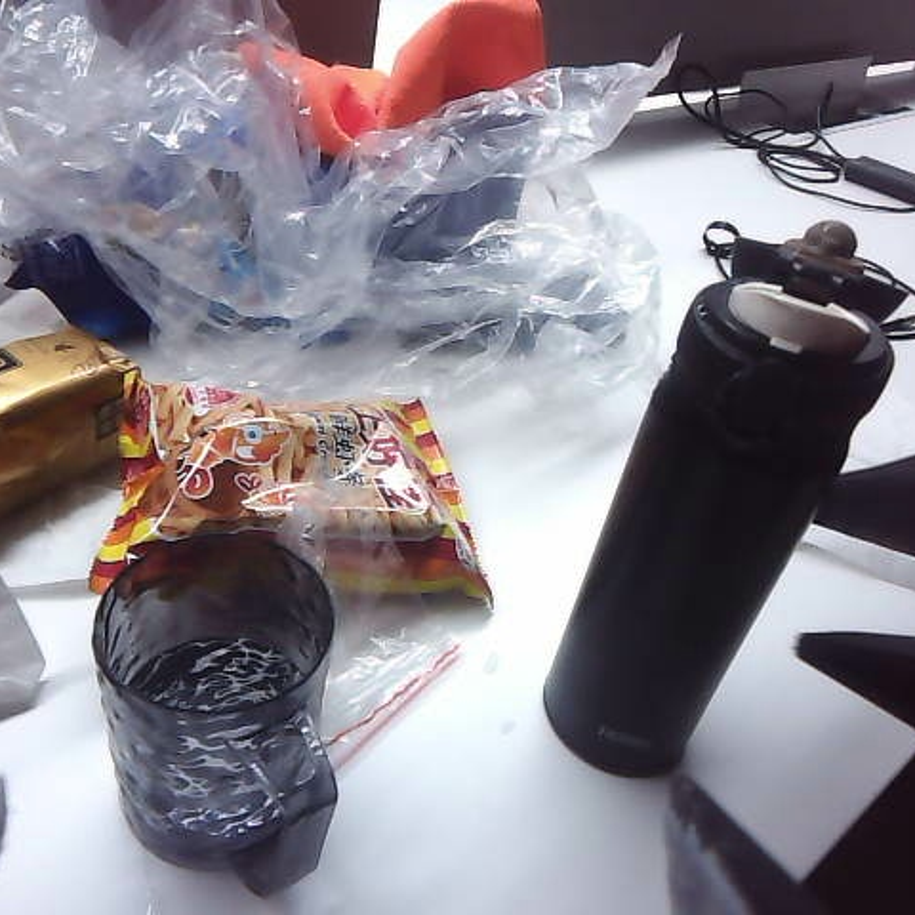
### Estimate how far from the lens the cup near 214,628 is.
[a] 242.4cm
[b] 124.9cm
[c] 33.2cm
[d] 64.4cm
[c] 33.2cm

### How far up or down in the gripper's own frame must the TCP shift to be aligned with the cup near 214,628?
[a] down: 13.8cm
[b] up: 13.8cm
[a] down: 13.8cm

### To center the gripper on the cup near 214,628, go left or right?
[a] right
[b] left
[b] left

